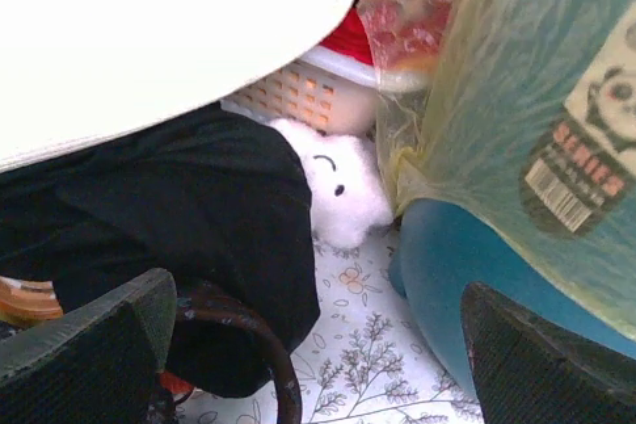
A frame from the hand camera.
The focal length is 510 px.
If you push the panda sticker seen at [605, 120] sideways from its right side, as seen from the camera, does it move away from the gripper or toward the gripper?
[1] toward the gripper
[2] away from the gripper

[1] toward the gripper

When pixel columns are numbered from the right, which object has the smaller column index, the panda sticker seen at [605, 120] or the small white plush seen at [342, 180]?
[1] the small white plush
[2] the panda sticker

[2] the panda sticker

In 'the panda sticker seen at [605, 120] is ___ the camera than the curved brown strap seen at [285, 390]', which phrase, farther from or closer to, would make the sentence wrong?
[1] farther from
[2] closer to

[1] farther from

If the small white plush seen at [342, 180] and the panda sticker seen at [605, 120] were towed in a line straight toward the camera, would the small white plush seen at [342, 180] be in front?
[1] no
[2] yes

[1] no

